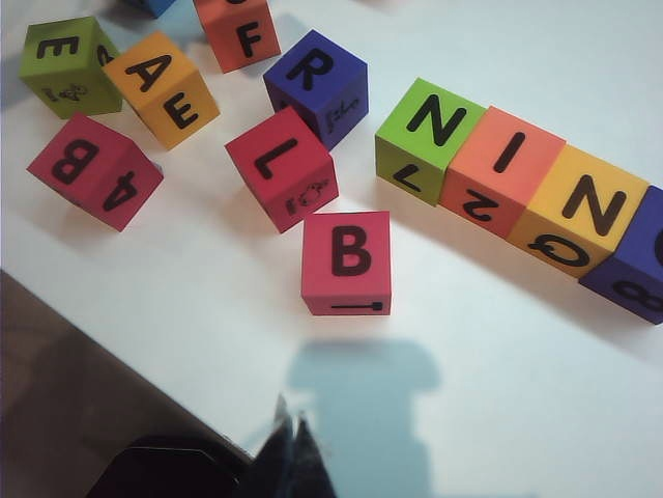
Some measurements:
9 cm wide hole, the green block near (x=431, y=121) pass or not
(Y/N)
Y
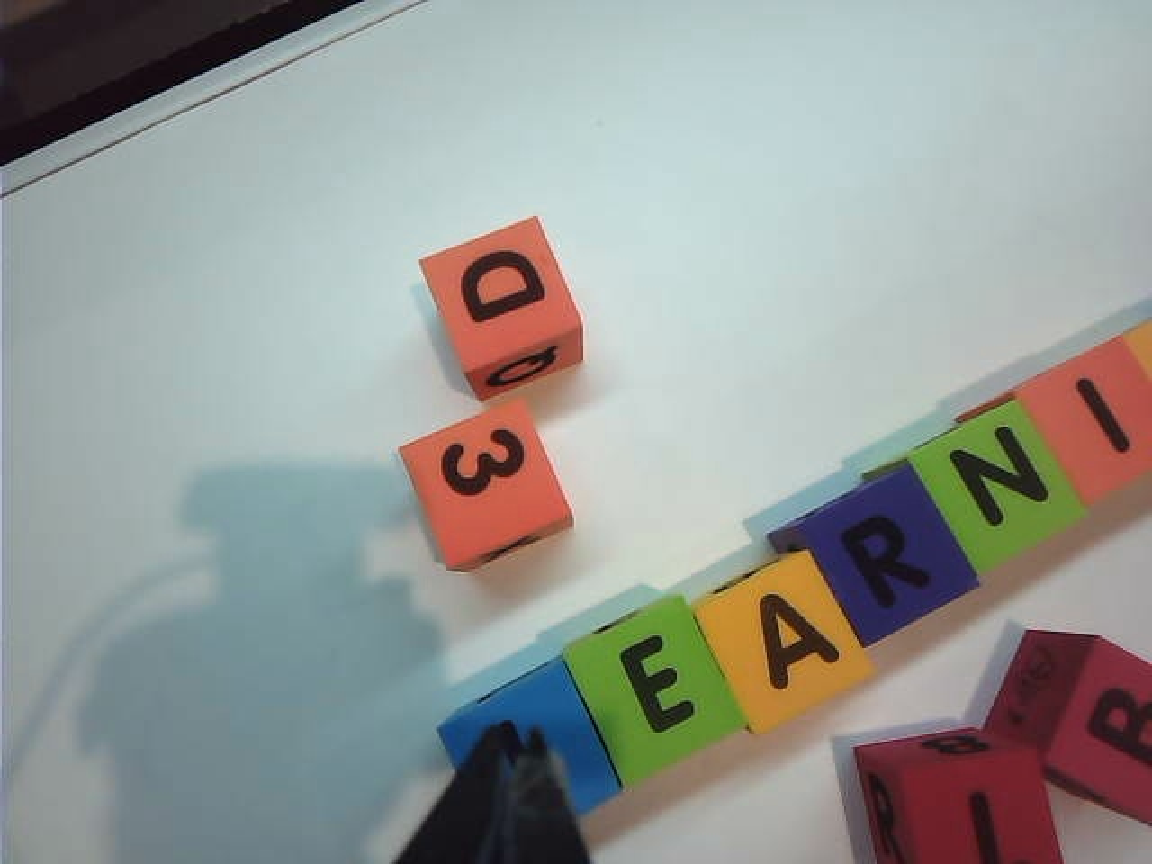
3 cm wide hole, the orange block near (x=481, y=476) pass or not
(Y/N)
N
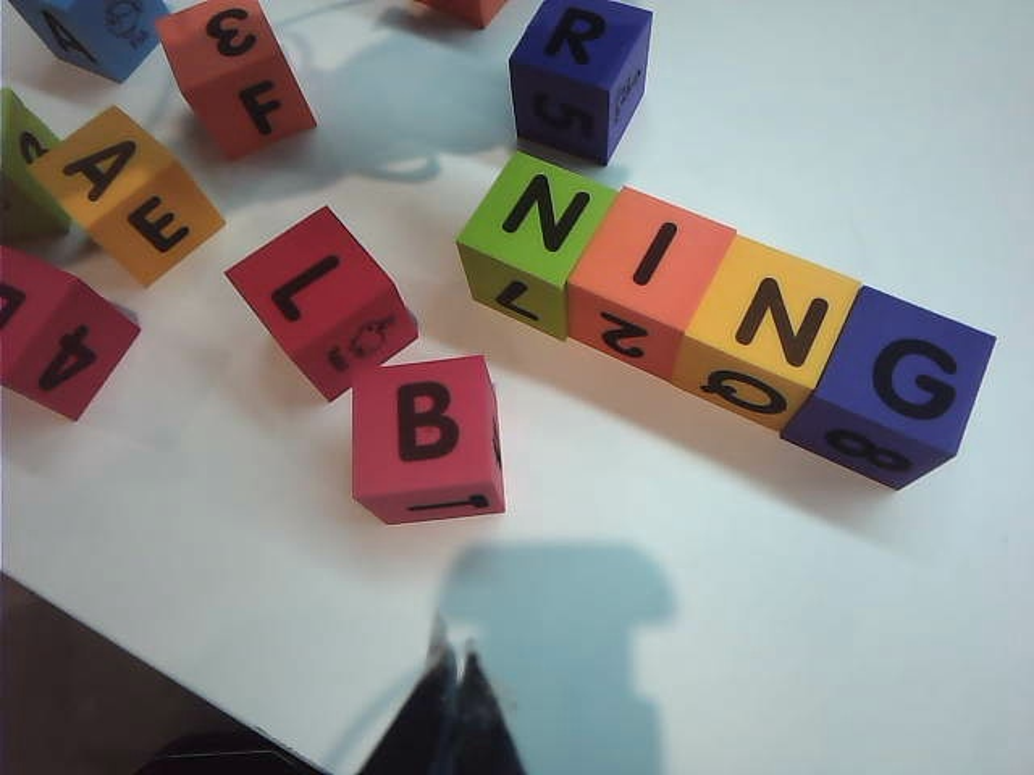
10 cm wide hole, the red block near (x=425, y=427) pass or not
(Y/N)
Y
